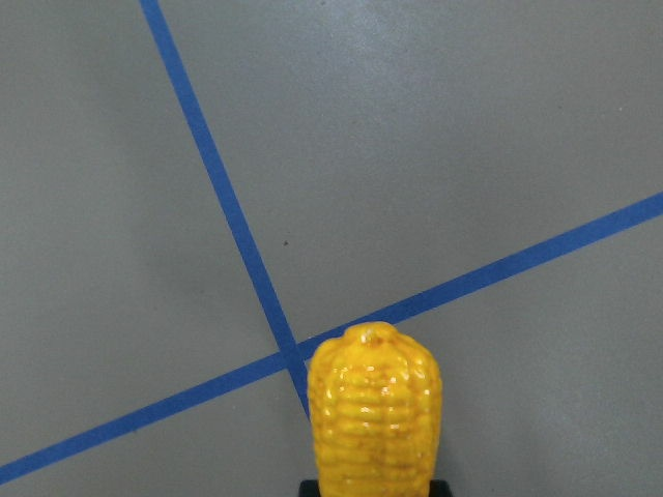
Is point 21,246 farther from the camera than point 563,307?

Yes

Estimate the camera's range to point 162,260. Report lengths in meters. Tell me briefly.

From where the picture was taken, point 162,260 is about 0.270 m away.

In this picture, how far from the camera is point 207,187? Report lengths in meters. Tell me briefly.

The camera sees point 207,187 at a depth of 0.266 m.

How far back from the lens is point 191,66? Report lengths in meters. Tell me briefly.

Seen from the camera, point 191,66 lies at a depth of 0.267 m.

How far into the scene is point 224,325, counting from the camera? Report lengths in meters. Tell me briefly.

From where the picture was taken, point 224,325 is about 0.265 m away.

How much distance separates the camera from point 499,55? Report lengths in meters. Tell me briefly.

From the viewpoint of this photo, point 499,55 is 0.243 m away.

